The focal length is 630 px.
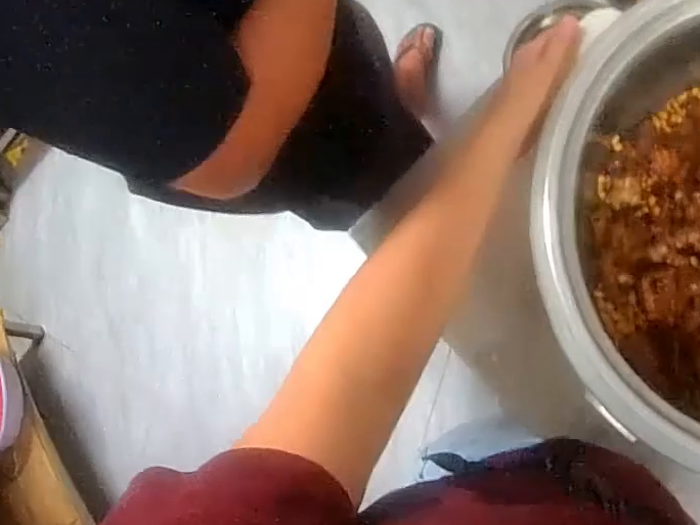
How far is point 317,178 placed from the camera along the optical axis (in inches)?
32.59

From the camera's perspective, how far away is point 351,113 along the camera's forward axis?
85.0cm

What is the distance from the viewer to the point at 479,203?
0.423m

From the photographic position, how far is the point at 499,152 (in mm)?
433

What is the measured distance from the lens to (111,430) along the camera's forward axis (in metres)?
1.751

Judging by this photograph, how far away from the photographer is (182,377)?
5.491ft

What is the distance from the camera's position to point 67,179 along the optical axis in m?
1.959

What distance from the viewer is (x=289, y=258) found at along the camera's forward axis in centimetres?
167.9

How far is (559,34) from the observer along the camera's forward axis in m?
0.451
